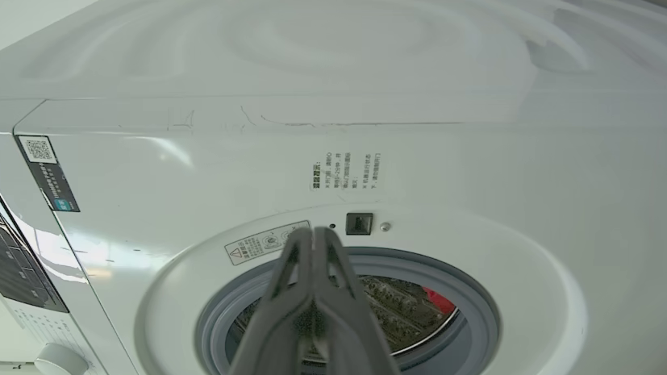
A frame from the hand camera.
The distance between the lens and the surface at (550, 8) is 60.2 cm.
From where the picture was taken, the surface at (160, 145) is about 26.7 cm away.
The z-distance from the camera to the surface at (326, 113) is 28.1 cm.
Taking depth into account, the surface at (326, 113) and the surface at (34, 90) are 23.9 cm apart.
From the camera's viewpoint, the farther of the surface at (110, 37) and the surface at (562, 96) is the surface at (110, 37).
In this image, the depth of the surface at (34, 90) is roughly 31.0 cm.
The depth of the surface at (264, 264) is 36.5 cm.
